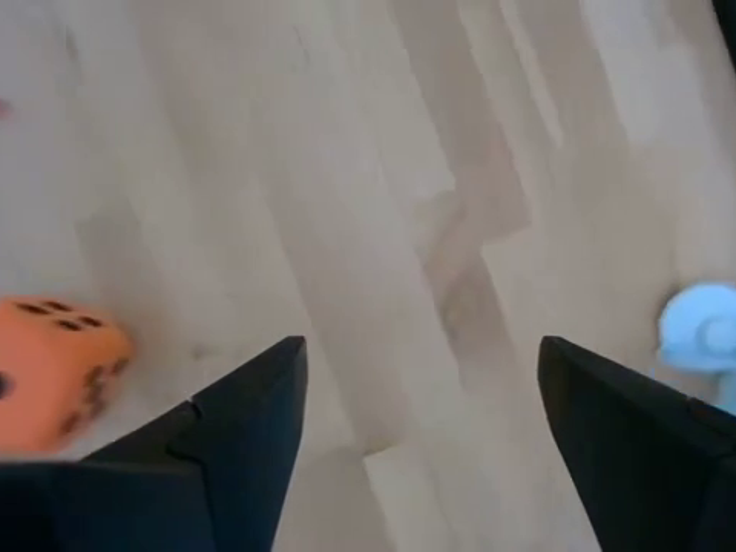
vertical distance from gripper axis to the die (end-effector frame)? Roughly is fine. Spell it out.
down: three inches
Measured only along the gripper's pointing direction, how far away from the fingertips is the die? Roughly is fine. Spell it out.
six inches
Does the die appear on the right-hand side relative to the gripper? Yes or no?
no
